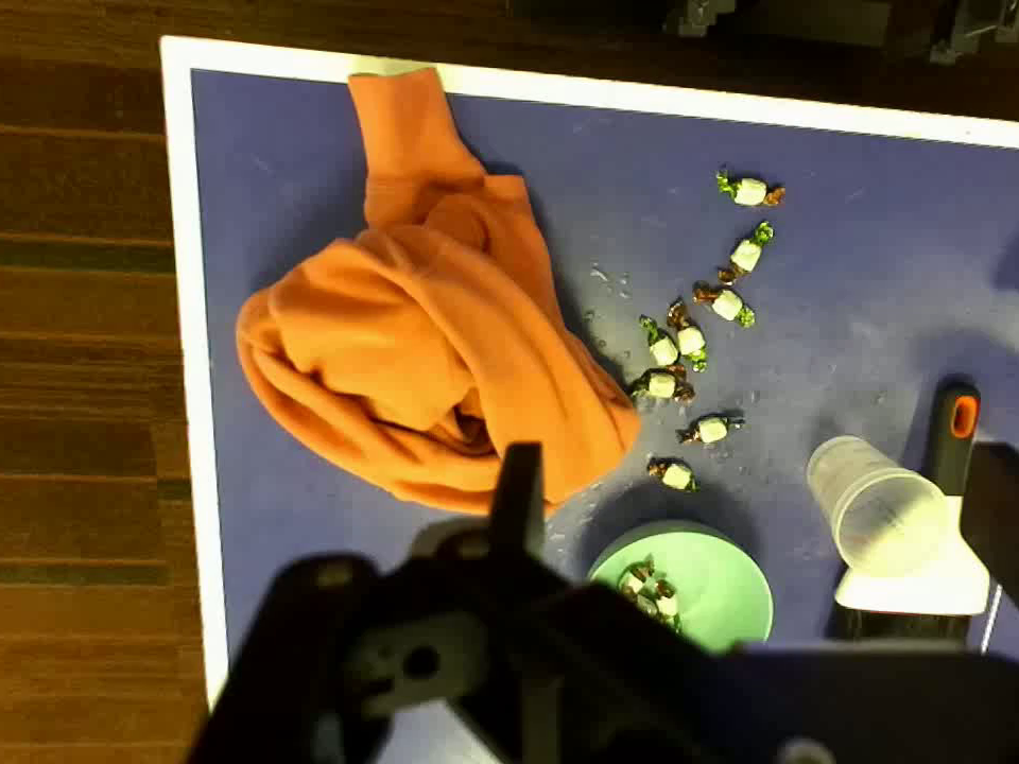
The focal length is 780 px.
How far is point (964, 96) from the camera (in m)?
1.34
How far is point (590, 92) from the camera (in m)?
0.60
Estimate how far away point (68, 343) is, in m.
1.39
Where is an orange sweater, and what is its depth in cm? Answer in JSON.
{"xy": [416, 364], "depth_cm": 49.1}
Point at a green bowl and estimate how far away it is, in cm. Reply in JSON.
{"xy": [713, 574], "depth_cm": 72.7}
